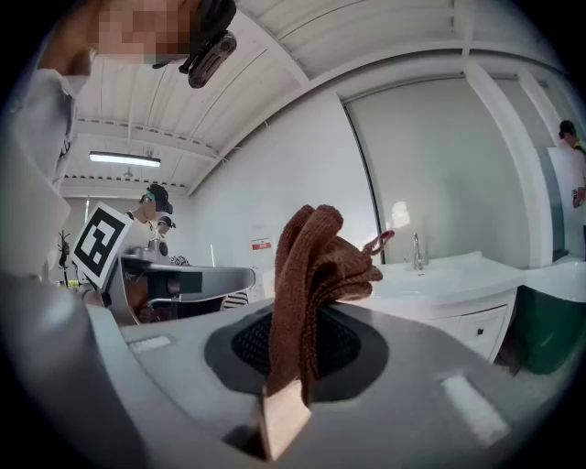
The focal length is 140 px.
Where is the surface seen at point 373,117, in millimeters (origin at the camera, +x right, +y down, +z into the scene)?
(826, -1178, 1089)

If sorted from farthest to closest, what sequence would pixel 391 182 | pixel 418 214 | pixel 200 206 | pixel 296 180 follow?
pixel 200 206, pixel 296 180, pixel 391 182, pixel 418 214

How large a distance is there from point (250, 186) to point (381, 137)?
1.71 m

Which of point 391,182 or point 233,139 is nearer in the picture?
point 391,182

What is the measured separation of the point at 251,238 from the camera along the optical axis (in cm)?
138.3

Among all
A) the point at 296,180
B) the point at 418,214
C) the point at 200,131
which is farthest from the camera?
the point at 200,131

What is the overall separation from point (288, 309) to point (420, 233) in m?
1.35

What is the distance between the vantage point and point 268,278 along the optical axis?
1.33 meters

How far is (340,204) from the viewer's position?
3.829ft

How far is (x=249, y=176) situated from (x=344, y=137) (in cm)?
138.3

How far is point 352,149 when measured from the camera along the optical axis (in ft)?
3.59

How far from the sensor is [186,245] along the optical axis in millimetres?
3060

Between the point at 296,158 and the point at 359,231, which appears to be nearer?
the point at 359,231

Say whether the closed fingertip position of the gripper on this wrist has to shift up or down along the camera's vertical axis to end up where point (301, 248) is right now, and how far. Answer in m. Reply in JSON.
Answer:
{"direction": "up", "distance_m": 0.041}

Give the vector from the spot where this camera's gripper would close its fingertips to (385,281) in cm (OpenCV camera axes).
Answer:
(63.7, 30.4, 70.8)

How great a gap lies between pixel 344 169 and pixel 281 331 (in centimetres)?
131.5

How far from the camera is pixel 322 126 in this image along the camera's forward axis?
1.25 metres

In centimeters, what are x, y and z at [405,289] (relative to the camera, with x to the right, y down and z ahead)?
(68.2, 37.0, 67.4)

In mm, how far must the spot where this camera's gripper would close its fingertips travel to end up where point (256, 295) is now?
1404

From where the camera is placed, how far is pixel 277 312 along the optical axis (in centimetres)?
7.0

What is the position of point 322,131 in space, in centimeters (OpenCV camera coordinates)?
(29.9, -103.6, 125.5)

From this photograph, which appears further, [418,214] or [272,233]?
[272,233]

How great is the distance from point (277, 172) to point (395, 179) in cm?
125.5

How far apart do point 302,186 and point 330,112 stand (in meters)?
0.90

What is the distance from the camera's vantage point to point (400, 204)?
3.305 feet

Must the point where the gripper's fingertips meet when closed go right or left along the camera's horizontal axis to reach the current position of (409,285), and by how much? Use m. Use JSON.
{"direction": "right", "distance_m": 0.725}

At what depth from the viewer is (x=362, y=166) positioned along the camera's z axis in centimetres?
105.3
